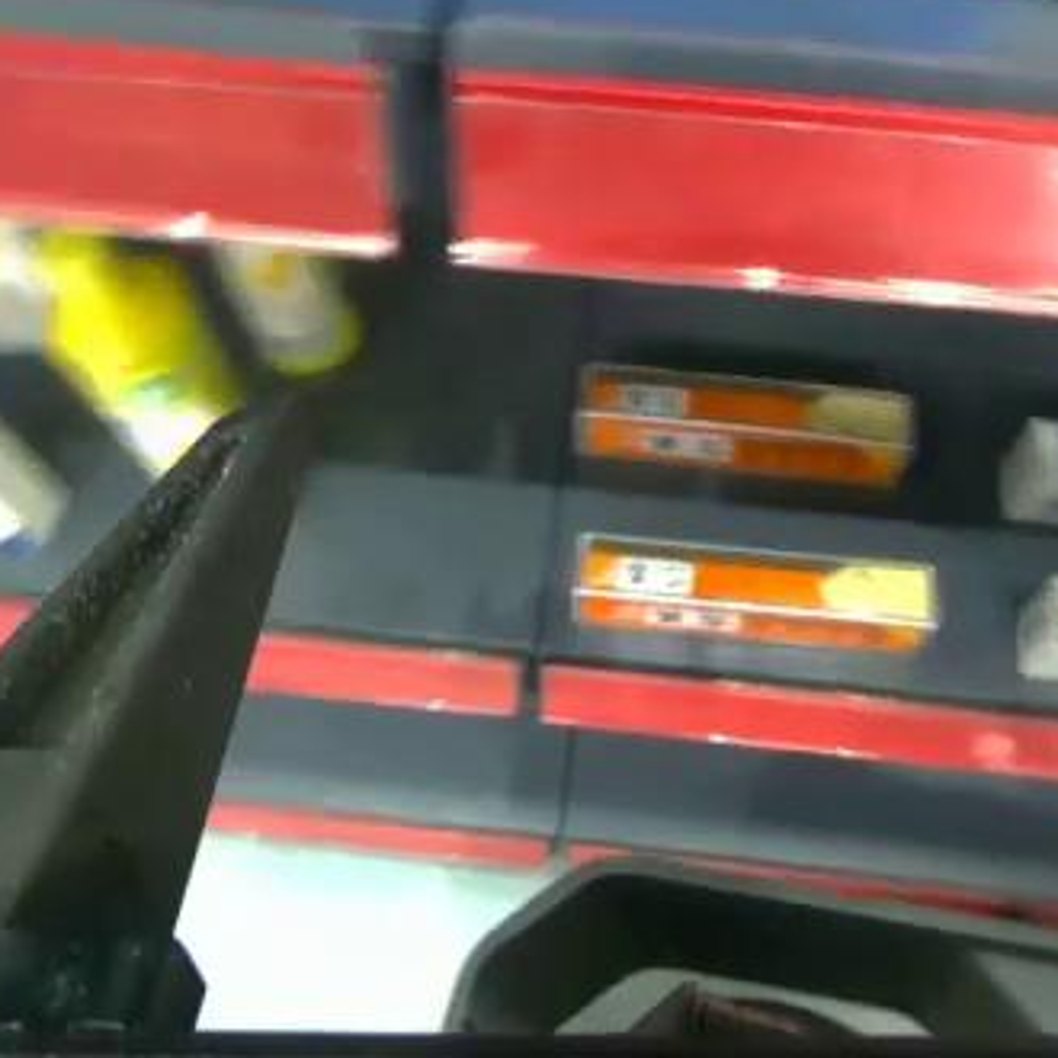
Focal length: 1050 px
Grasp planning: width of the box @ <665, 588>, in cm? -> 4.8 centimeters.
What would the box @ <665, 588> measure tip to tip, in cm? -> 18.8 centimeters.
